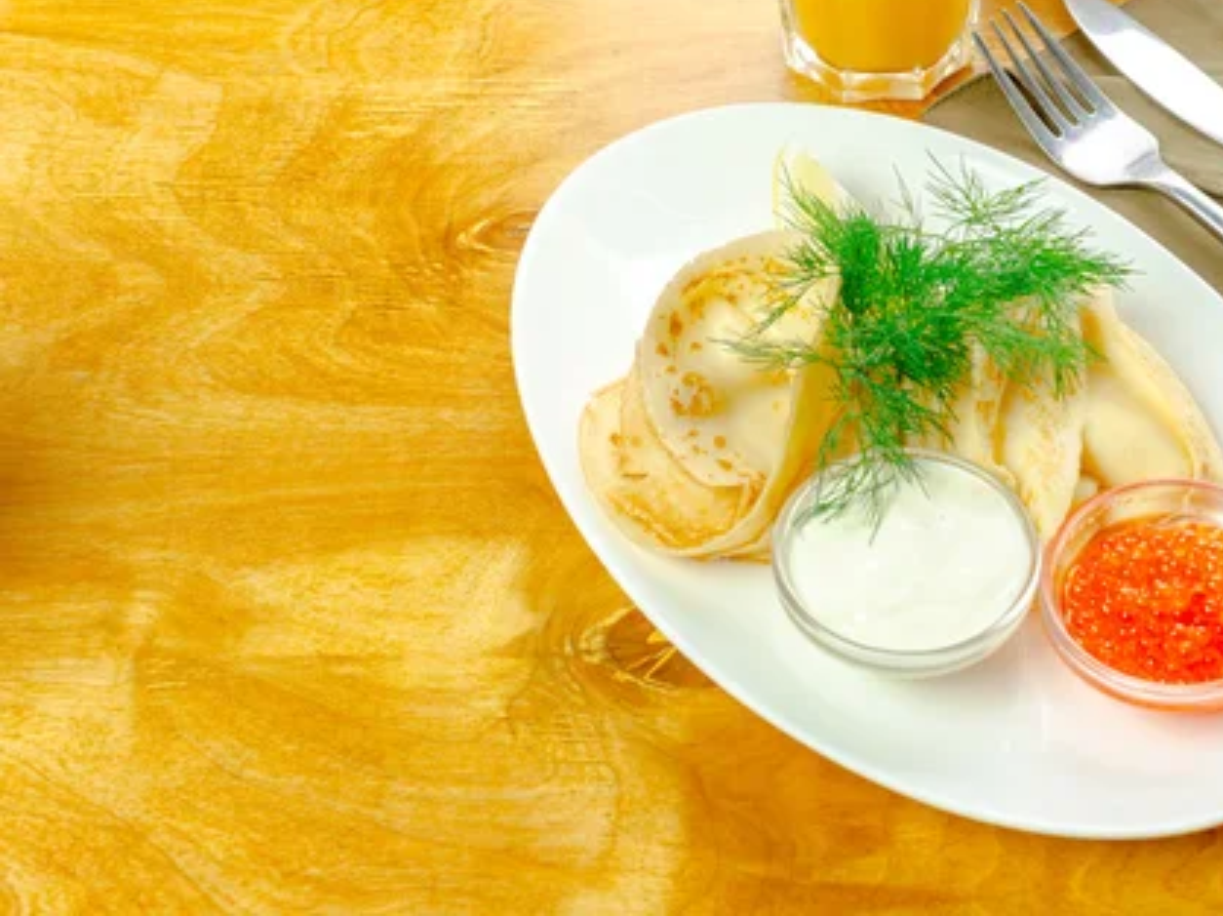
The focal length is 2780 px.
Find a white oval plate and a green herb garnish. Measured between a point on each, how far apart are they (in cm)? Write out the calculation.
White oval plate: at (1016, 692), depth ≈ 70.7 cm
Green herb garnish: at (928, 314), depth ≈ 75.0 cm
Offset in the image plane ≈ 9.8 cm
Depth offset = 75.0 - 70.7 = 4.3 cm
Straight-line distance = √(offset in the image plane² + depth offset²) = √(9.8² + 4.3²) = 10.7 cm
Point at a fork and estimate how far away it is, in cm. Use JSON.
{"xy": [1139, 162], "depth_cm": 84.0}
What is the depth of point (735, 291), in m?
0.754
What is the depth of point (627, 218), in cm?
80.2
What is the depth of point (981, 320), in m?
0.749
